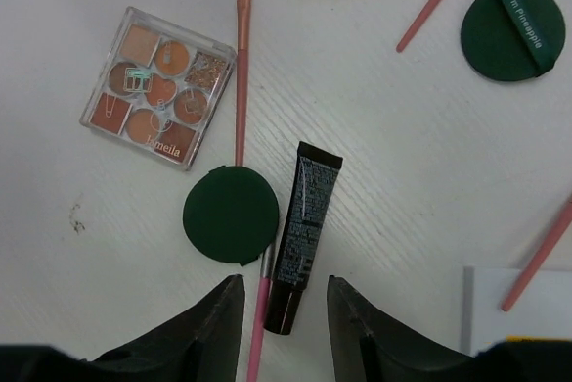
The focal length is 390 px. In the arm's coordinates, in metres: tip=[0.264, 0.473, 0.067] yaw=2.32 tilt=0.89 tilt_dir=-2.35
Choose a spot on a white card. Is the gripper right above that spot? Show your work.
White card: pixel (532, 306)
Where the gripper would land: (291, 274)
Error right in the picture ~ 0.124 m
Error up in the picture ~ -0.018 m
Picture right, in the arm's axes = (cos(yaw), sin(yaw)) = (cos(2.32), sin(2.32)) = (-0.681, 0.732)
Picture up, in the arm's axes = (-sin(yaw), cos(yaw)) = (-0.732, -0.681)
Move = error right * picture right + error up * picture up = 0.124 * (-0.681, 0.732) + (-0.018) * (-0.732, -0.681) = (-0.071, 0.103) m
Target = tip + move = (0.264, 0.473) + (-0.071, 0.103) = (0.193, 0.576) m
Length of the move = sqrt((-0.071)**2 + 0.103**2) = 0.125 m
Lined up (within 0.02 m)? 0.125 >= 0.02, so no
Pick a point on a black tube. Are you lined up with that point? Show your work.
Black tube: pixel (302, 222)
Where the gripper would land: (291, 274)
Error right in the picture ~ 0.006 m
Error up in the picture ~ 0.026 m
Picture right, in the arm's axes = (cos(yaw), sin(yaw)) = (cos(2.32), sin(2.32)) = (-0.681, 0.732)
Picture up, in the arm's axes = (-sin(yaw), cos(yaw)) = (-0.732, -0.681)
Move = error right * picture right + error up * picture up = 0.006 * (-0.681, 0.732) + 0.026 * (-0.732, -0.681) = (-0.023, -0.013) m
Target = tip + move = (0.264, 0.473) + (-0.023, -0.013) = (0.241, 0.460) m
Length of the move = sqrt((-0.023)**2 + (-0.013)**2) = 0.026 m
Lined up (within 0.02 m)? 0.026 >= 0.02, so no
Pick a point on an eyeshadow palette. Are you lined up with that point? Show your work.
Eyeshadow palette: pixel (157, 87)
Where the gripper would land: (291, 274)
Error right in the picture ~ -0.072 m
Error up in the picture ~ 0.101 m
Picture right, in the arm's axes = (cos(yaw), sin(yaw)) = (cos(2.32), sin(2.32)) = (-0.681, 0.732)
Picture up, in the arm's axes = (-sin(yaw), cos(yaw)) = (-0.732, -0.681)
Move = error right * picture right + error up * picture up = -0.072 * (-0.681, 0.732) + 0.101 * (-0.732, -0.681) = (-0.025, -0.121) m
Target = tip + move = (0.264, 0.473) + (-0.025, -0.121) = (0.239, 0.352) m
Length of the move = sqrt((-0.025)**2 + (-0.121)**2) = 0.124 m
Lined up (within 0.02 m)? 0.124 >= 0.02, so no
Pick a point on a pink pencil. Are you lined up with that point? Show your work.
Pink pencil: pixel (256, 360)
Where the gripper would land: (291, 274)
Error right in the picture ~ -0.020 m
Error up in the picture ~ -0.048 m
Picture right, in the arm's axes = (cos(yaw), sin(yaw)) = (cos(2.32), sin(2.32)) = (-0.681, 0.732)
Picture up, in the arm's axes = (-sin(yaw), cos(yaw)) = (-0.732, -0.681)
Move = error right * picture right + error up * picture up = -0.020 * (-0.681, 0.732) + (-0.048) * (-0.732, -0.681) = (0.049, 0.018) m
Target = tip + move = (0.264, 0.473) + (0.049, 0.018) = (0.313, 0.491) m
Length of the move = sqrt(0.049**2 + 0.018**2) = 0.052 m
Lined up (within 0.02 m)? 0.052 >= 0.02, so no
